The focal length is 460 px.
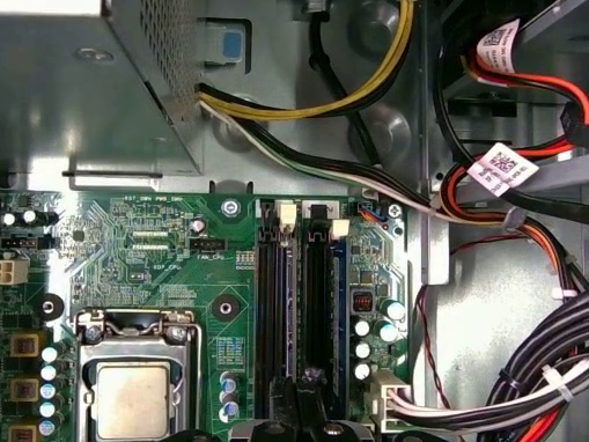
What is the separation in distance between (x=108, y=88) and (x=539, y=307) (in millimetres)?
226

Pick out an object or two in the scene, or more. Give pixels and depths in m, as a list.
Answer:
- green motherboard (131, 235): 0.195 m
- CPU socket (131, 398): 0.186 m

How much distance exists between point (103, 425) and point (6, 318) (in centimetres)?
6.1

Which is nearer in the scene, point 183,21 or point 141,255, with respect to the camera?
point 183,21

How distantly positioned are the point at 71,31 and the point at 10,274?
0.150 meters

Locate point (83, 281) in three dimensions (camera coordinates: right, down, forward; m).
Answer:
(-0.091, 0.026, 0.191)

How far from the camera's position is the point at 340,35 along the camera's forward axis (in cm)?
22.2

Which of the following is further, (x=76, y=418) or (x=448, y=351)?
(x=448, y=351)

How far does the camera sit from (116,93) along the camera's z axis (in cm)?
9.0

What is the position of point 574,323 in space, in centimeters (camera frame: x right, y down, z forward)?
(9.4, 3.5, 15.9)

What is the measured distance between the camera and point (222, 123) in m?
0.211

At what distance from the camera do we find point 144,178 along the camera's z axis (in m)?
0.200

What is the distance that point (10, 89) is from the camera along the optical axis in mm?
88

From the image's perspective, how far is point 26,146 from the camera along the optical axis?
0.145 meters

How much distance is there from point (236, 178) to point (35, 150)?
0.283ft

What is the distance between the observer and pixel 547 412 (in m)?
0.156

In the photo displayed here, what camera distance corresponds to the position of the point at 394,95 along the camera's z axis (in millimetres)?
223

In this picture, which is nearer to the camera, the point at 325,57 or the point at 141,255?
the point at 141,255
